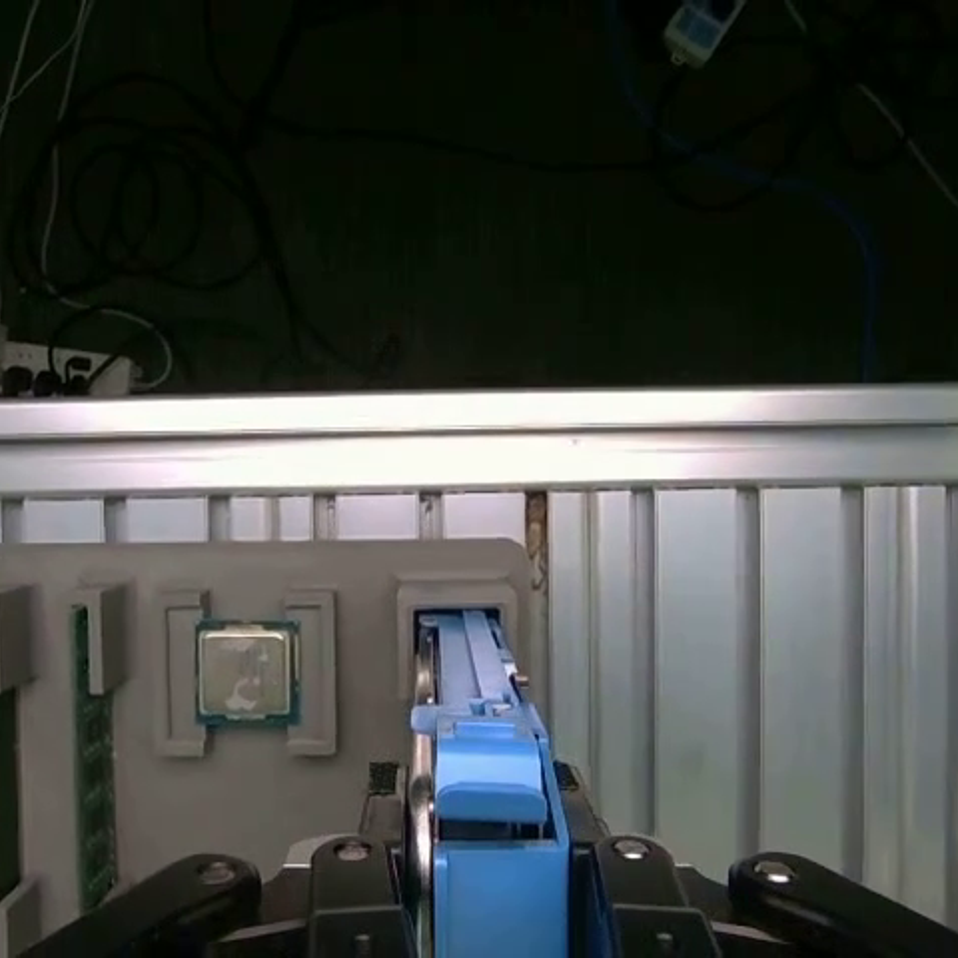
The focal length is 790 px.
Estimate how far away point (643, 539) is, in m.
0.298
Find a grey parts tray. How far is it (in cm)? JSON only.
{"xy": [120, 787], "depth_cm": 29.1}
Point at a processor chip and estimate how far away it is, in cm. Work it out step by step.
Position in the image: (244, 657)
Endpoints: (247, 623), (247, 721)
Size in the image = 721 - 623 = 98 px
Physical size ≈ 3.5 cm
Depth = focal length · physical size / size in the image = 790 · 3.5 / 98 = 28.2 cm
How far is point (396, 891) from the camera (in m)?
0.097
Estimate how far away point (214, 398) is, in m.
0.296
